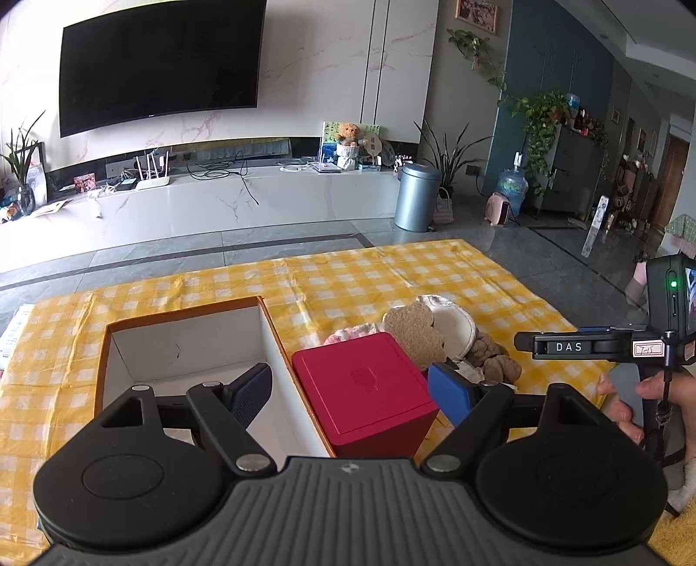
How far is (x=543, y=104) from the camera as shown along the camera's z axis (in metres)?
2.155

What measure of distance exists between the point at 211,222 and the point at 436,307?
4.971 ft

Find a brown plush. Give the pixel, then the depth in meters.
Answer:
[492, 357], 0.461 meters

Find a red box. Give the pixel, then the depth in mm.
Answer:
(366, 388), 300 mm

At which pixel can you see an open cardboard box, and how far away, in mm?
(183, 344), 385 mm

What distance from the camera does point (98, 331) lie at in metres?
0.450

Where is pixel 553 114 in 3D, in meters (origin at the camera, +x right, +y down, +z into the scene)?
(1.828, -1.573, 2.165)

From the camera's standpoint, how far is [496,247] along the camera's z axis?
78.36 inches

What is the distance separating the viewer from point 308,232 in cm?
181.3

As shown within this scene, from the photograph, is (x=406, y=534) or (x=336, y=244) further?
(x=336, y=244)

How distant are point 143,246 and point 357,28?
182.2 cm

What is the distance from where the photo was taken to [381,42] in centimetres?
164.3

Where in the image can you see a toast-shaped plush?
[413,333]

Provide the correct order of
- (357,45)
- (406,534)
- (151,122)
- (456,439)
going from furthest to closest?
(357,45)
(151,122)
(456,439)
(406,534)

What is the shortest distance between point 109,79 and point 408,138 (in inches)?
78.67

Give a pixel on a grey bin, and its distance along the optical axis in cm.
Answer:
(416, 198), 188.7 cm

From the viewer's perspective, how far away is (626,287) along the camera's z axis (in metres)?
1.815

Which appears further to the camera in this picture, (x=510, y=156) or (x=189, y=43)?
(x=510, y=156)

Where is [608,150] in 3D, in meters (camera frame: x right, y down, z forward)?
(3.069, -1.655, 2.654)

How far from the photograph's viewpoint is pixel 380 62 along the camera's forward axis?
5.683 feet

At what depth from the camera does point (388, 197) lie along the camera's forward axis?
206.1 cm

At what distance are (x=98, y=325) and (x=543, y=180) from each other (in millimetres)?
3236
